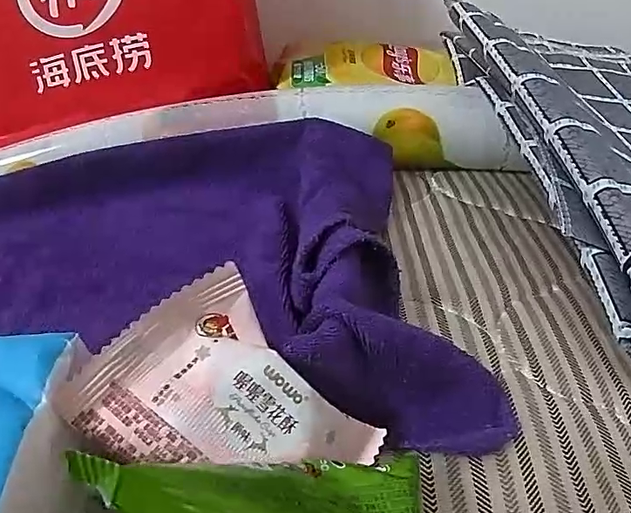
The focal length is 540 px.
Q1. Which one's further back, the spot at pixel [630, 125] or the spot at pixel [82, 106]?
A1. the spot at pixel [82, 106]

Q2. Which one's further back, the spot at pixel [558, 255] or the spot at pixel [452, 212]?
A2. the spot at pixel [452, 212]

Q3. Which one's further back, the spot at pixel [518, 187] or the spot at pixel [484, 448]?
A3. the spot at pixel [518, 187]

